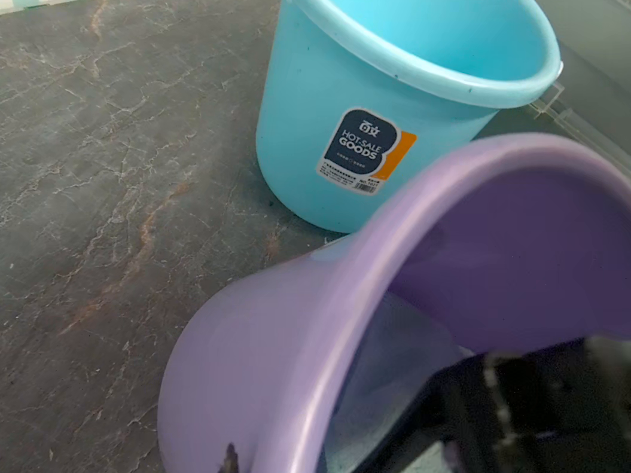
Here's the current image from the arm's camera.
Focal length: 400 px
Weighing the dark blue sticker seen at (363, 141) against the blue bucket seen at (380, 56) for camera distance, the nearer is the blue bucket.
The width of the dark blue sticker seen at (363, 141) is 1.5 inches.
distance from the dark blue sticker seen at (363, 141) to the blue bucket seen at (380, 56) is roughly 2.6 inches
